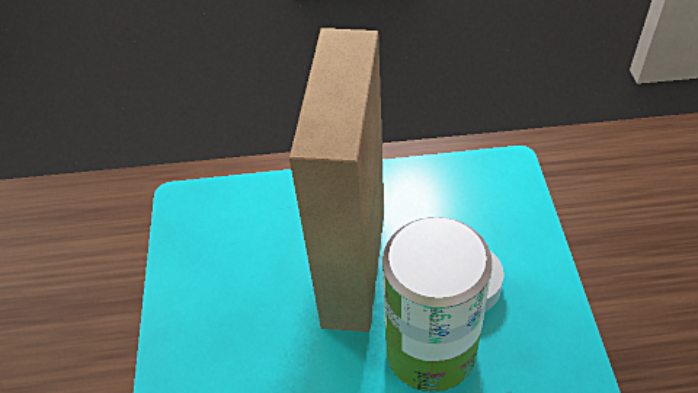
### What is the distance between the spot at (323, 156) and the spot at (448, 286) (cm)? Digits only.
10

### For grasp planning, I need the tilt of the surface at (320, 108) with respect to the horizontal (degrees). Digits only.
0

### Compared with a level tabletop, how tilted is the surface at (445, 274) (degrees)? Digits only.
0

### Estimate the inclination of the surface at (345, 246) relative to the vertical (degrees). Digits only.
0

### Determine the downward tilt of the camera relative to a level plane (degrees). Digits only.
50

